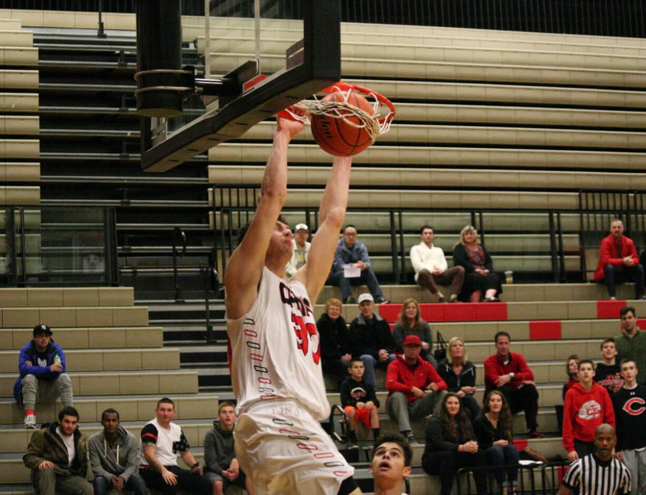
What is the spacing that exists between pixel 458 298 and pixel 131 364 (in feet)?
16.2

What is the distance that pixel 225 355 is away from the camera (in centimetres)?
1965

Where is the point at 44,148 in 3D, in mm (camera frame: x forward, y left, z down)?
(24787, 3723, -1321)

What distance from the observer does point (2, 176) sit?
23.8 metres

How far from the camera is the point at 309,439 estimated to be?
7.48m

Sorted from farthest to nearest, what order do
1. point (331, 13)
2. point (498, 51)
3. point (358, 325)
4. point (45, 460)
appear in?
point (498, 51), point (358, 325), point (45, 460), point (331, 13)

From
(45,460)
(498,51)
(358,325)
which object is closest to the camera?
(45,460)

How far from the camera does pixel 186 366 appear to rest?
19521mm

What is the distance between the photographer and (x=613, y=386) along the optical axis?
18.3 m

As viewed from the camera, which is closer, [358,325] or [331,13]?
[331,13]

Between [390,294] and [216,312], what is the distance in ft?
7.28

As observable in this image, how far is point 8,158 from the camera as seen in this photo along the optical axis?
78.8ft

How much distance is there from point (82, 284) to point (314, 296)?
12013 millimetres

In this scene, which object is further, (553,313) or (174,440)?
(553,313)

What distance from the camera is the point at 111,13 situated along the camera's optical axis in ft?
83.0

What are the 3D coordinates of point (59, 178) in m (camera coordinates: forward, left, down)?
(24.21, 3.44, -0.90)

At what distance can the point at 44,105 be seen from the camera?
81.0ft

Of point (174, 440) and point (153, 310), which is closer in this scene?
point (174, 440)

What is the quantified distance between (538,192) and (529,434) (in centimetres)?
984

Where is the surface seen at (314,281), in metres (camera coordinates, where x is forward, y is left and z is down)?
(8.28, 0.04, 0.15)

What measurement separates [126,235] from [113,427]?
8.79 m

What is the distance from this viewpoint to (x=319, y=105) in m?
8.37

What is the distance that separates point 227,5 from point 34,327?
33.2 ft
